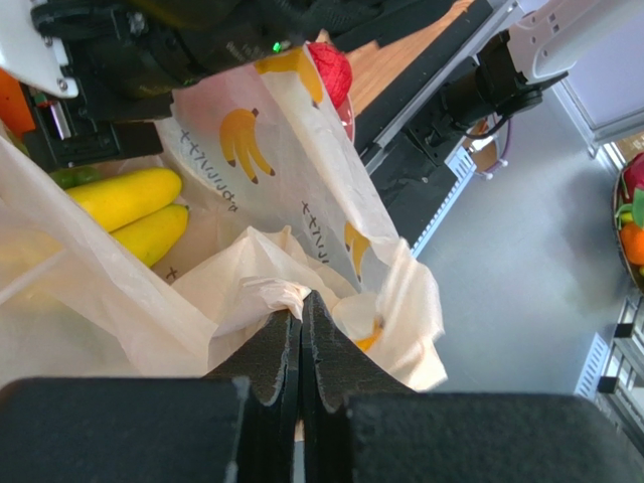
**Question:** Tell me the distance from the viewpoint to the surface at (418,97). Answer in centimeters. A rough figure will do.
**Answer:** 58 cm

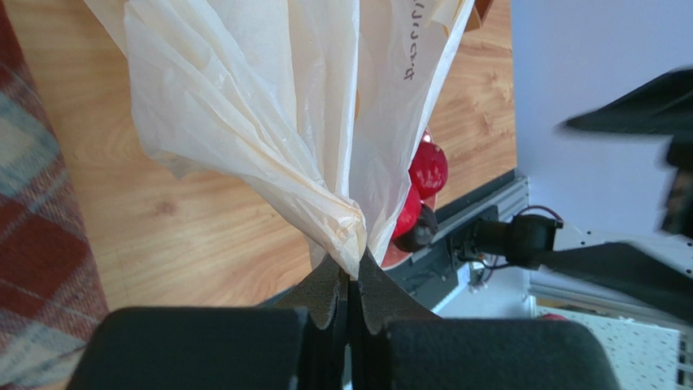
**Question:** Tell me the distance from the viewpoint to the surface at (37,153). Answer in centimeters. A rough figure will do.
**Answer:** 20 cm

